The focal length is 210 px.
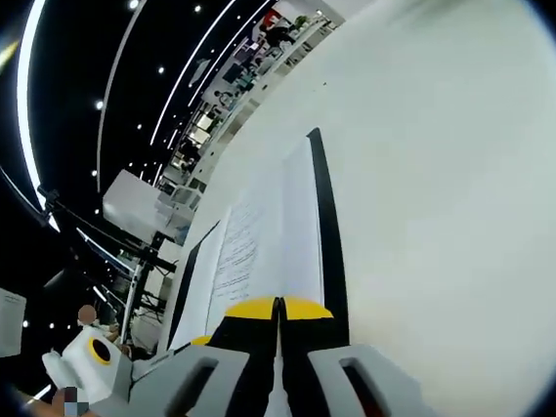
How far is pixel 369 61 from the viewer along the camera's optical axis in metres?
0.243

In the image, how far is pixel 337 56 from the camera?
384 mm

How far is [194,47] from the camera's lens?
3.555m

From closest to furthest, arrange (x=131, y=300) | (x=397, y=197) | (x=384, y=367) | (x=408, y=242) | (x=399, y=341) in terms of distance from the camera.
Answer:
(x=384, y=367) → (x=399, y=341) → (x=408, y=242) → (x=397, y=197) → (x=131, y=300)

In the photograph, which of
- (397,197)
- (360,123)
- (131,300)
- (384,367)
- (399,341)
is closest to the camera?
(384,367)

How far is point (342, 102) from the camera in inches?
9.88

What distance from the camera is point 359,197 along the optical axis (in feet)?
0.504

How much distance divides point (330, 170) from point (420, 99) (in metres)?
0.118

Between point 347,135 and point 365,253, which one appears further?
point 347,135

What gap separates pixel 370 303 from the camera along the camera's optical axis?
10.4cm

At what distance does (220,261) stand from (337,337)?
269 mm

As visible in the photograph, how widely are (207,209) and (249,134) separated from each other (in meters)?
0.300

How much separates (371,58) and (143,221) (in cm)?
469.5

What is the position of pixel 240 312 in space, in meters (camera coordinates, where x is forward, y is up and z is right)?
(0.087, -0.048, -0.017)

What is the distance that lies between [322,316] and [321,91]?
0.375 meters

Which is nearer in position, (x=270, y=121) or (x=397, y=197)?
(x=397, y=197)

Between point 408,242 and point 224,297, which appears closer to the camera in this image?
point 408,242

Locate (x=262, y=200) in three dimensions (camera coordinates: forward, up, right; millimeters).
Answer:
(300, 11, -23)

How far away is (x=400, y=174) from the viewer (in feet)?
0.422

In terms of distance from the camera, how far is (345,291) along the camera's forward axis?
0.403 ft

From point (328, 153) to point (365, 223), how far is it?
0.109 m

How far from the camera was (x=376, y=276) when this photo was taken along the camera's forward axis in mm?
111

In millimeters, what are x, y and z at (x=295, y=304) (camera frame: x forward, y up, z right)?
(97, -49, 9)
